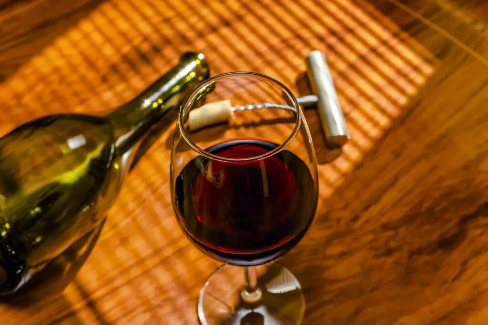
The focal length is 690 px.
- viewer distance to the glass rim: 36.1cm
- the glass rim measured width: 6.8cm
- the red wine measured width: 8.3cm
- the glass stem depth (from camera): 48.6cm
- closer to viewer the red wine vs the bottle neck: the red wine
